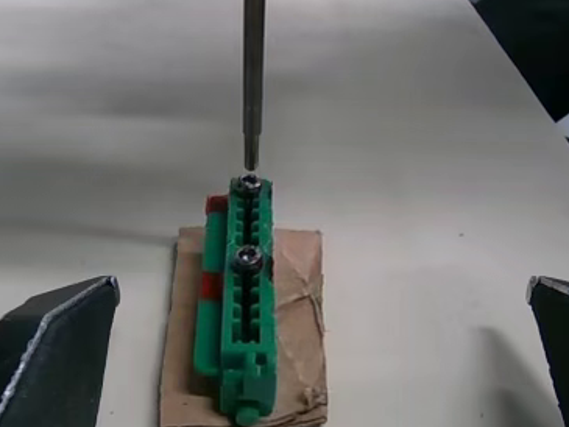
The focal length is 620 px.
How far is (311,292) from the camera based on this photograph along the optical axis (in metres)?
0.114

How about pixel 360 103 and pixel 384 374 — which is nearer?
pixel 384 374

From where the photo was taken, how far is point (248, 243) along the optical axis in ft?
0.357

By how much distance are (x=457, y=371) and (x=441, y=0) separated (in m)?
0.187

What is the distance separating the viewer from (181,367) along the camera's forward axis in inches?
4.00

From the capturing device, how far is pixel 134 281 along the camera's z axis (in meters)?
0.125

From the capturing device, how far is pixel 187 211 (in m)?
0.144

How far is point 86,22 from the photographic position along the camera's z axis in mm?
231

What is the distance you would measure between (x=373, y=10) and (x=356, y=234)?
13.9cm

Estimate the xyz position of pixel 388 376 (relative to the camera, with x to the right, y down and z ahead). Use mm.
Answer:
(19, 29, 109)

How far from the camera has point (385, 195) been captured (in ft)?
0.493

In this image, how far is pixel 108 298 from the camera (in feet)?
0.309

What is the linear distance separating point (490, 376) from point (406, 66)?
0.420 feet

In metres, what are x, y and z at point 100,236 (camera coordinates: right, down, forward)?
(-0.041, 0.005, 0.135)

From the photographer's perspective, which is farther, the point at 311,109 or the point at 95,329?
the point at 311,109

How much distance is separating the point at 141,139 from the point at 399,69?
91 millimetres

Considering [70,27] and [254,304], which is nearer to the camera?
[254,304]

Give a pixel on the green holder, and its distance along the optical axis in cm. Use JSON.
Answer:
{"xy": [242, 295], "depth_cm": 10.3}
